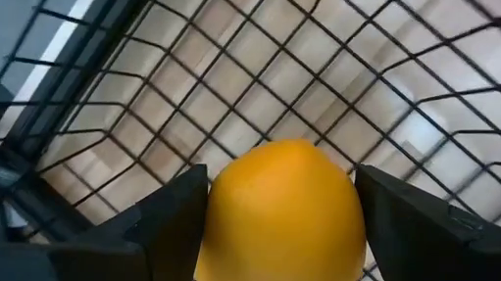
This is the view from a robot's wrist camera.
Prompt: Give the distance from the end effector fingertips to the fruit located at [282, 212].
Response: 1.0 inches.

